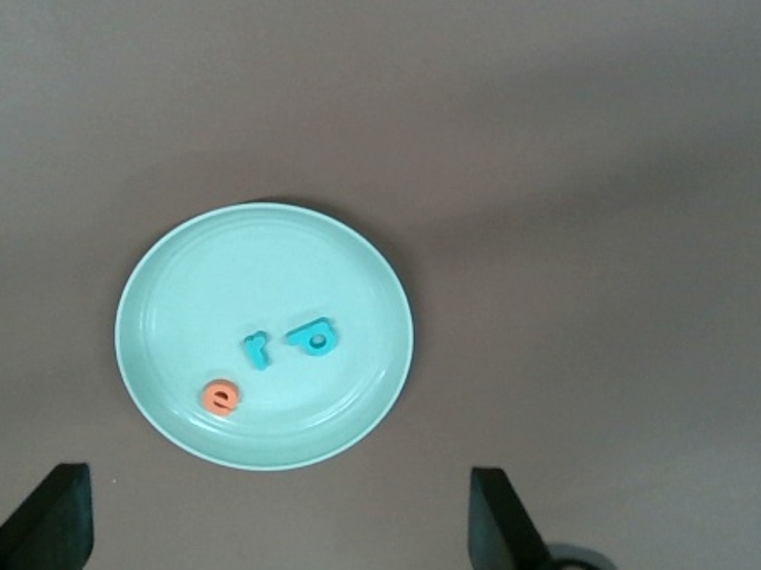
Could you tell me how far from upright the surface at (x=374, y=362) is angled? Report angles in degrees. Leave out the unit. 68
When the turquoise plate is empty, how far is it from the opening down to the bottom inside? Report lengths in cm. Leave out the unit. 1.8
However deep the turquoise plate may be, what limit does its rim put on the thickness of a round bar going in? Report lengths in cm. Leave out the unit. 18.9
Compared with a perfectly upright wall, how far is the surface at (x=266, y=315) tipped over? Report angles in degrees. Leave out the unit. 90
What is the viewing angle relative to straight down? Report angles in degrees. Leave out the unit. 23
